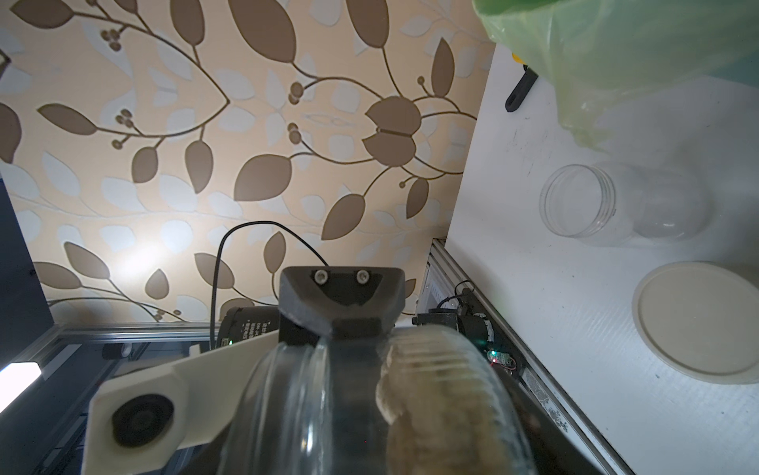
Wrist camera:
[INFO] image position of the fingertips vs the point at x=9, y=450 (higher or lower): Higher.
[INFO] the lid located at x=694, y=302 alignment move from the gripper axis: Right by 227 mm, then down by 43 mm.
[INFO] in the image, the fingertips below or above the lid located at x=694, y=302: Below.
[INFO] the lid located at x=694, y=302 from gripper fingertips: 249 mm.
